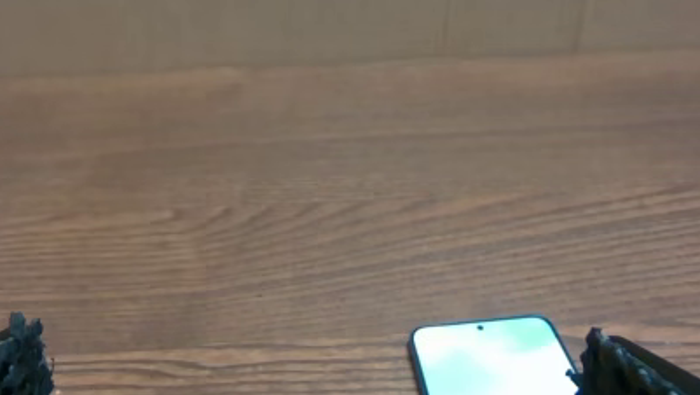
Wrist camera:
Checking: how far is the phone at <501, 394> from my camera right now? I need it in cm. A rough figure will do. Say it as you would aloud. twenty-eight centimetres
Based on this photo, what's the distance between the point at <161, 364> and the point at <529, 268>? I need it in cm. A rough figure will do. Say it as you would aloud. twenty-two centimetres
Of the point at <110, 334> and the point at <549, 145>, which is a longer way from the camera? the point at <549, 145>
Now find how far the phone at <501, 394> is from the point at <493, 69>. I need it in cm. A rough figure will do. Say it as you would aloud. forty centimetres
